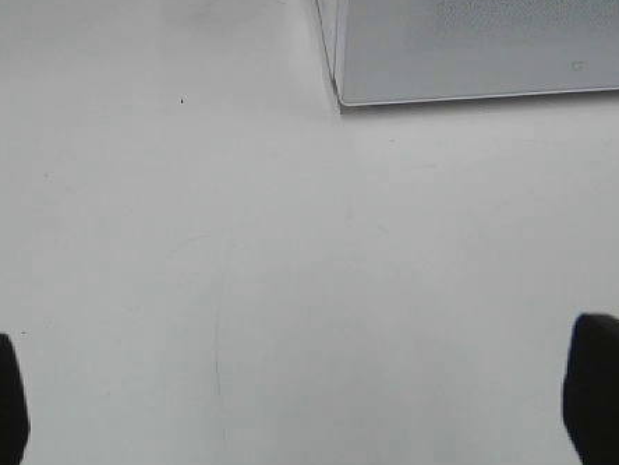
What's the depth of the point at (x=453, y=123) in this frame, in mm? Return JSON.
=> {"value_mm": 539}
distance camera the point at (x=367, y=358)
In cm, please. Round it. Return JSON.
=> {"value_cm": 41}
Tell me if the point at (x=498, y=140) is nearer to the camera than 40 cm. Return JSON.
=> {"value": false}
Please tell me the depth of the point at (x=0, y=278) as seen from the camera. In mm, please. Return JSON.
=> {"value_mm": 439}
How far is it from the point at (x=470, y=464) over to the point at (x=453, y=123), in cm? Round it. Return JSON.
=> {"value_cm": 27}
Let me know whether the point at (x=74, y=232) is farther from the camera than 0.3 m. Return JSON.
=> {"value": true}
